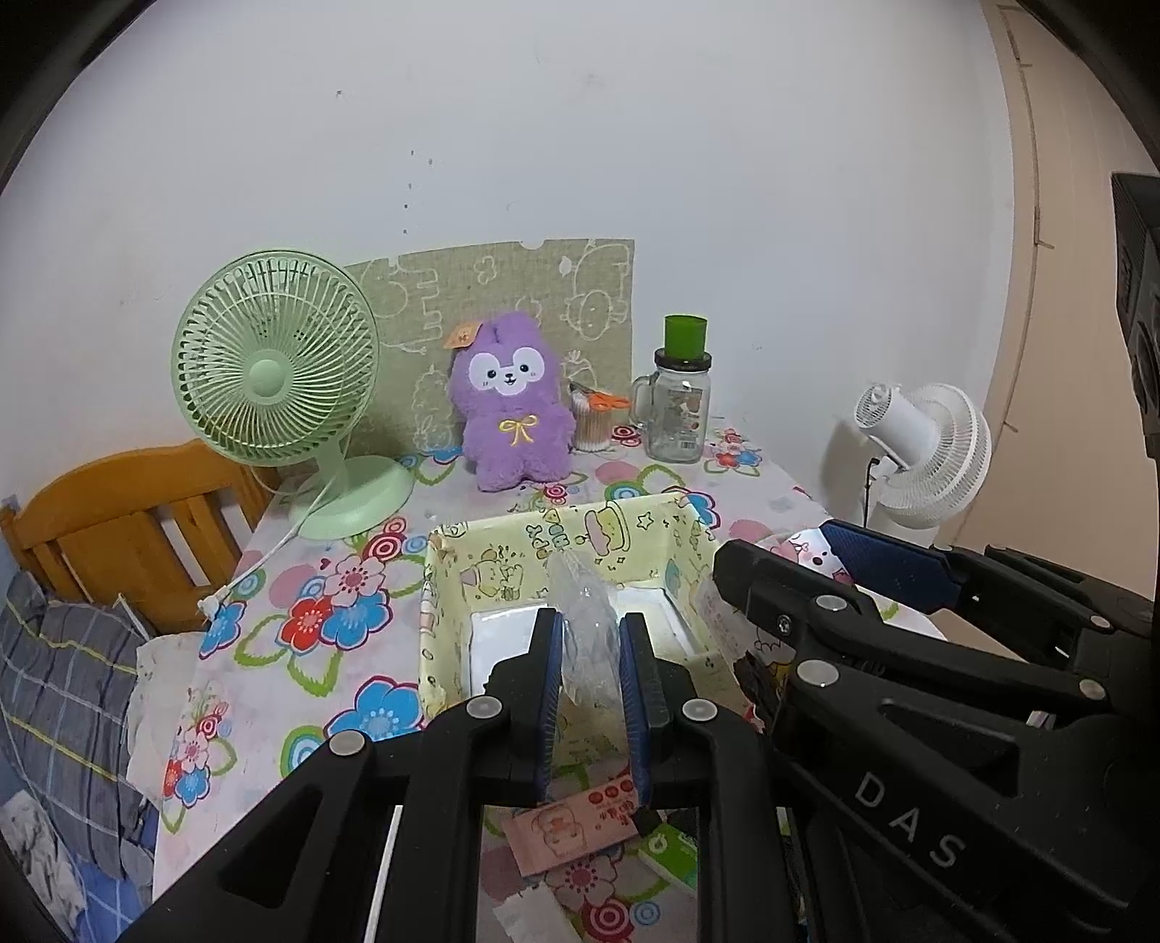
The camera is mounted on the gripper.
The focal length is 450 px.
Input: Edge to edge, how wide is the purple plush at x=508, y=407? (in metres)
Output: 0.137 metres
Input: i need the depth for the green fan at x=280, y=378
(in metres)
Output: 0.311 metres
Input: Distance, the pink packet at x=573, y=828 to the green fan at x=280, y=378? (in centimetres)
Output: 40.9 centimetres
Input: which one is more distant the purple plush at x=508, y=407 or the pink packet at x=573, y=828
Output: the purple plush
